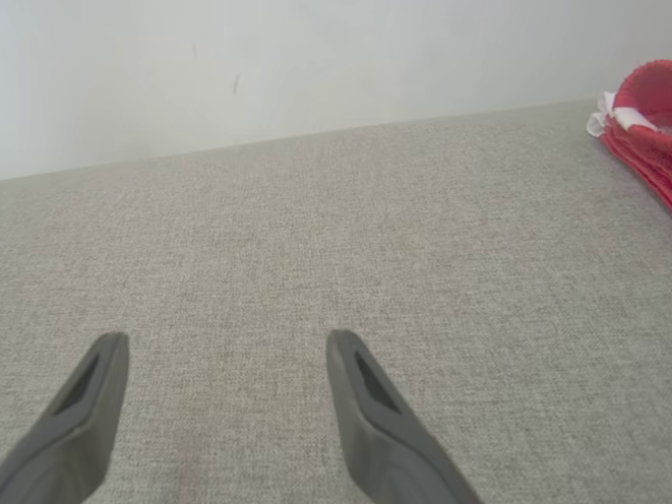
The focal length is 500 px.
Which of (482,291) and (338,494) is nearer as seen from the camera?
(338,494)

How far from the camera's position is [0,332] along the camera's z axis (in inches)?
6.97

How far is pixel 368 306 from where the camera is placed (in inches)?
7.08

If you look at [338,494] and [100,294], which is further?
[100,294]

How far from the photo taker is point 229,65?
0.463m

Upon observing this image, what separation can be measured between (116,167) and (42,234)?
0.103 metres

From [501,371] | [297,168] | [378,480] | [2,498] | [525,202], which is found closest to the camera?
[2,498]

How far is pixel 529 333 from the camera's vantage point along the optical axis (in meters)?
0.166

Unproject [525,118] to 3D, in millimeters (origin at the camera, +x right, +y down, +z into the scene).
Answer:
(110, -79, 326)

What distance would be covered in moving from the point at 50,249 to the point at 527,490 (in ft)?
0.721

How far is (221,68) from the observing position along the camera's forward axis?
1.524 ft

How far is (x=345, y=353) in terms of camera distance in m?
0.097

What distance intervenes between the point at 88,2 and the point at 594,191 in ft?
1.391

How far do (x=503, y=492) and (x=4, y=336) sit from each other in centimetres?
18.0

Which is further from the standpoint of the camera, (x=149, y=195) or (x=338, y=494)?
(x=149, y=195)

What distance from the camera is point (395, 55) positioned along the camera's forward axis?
47.2 centimetres

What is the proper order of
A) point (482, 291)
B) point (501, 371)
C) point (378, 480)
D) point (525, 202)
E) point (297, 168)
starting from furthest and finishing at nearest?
point (297, 168) → point (525, 202) → point (482, 291) → point (501, 371) → point (378, 480)

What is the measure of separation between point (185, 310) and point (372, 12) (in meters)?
0.361

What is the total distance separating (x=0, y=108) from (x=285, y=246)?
1.402 feet

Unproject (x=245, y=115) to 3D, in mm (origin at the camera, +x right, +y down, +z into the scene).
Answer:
(-89, -133, 489)

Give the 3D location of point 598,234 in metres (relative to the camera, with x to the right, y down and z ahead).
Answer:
(0.097, -0.006, 0.208)

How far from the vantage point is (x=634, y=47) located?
1.583 ft

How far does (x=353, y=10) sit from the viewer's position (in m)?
0.449
